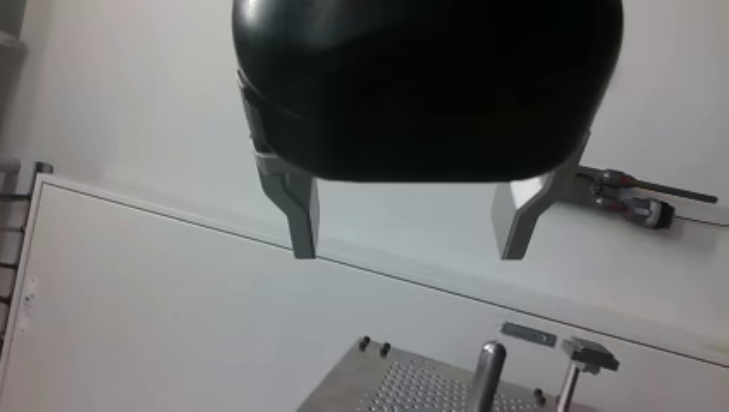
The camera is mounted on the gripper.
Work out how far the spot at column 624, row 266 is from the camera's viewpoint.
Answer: 1.340 metres
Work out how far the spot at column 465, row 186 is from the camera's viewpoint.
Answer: 1.422 metres
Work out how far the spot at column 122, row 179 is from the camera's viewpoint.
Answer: 1.610 metres
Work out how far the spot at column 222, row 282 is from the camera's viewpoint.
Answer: 1.274 metres
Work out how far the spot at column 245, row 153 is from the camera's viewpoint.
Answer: 1.523 metres
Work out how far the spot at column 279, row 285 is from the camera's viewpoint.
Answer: 1.244 metres
